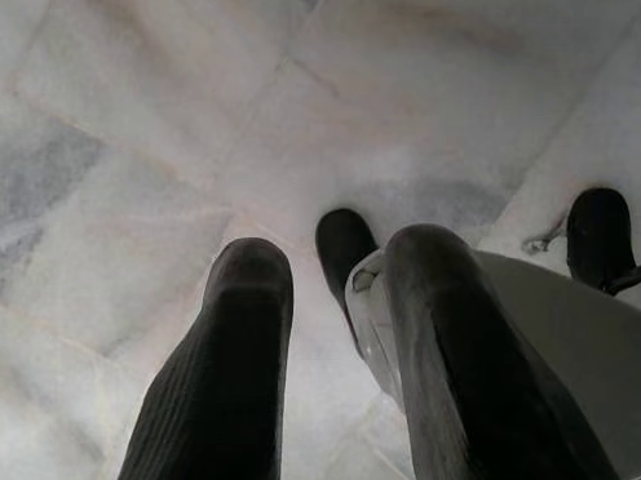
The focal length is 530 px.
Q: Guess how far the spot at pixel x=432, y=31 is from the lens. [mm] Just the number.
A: 626
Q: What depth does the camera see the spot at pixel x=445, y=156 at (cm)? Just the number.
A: 62.5
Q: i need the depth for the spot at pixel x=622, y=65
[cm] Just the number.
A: 62.4
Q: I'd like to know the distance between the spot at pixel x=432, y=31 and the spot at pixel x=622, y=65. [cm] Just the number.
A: 22.5
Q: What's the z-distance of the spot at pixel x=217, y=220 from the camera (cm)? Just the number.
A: 62.9
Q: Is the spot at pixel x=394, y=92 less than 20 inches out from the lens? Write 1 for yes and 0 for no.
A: 0
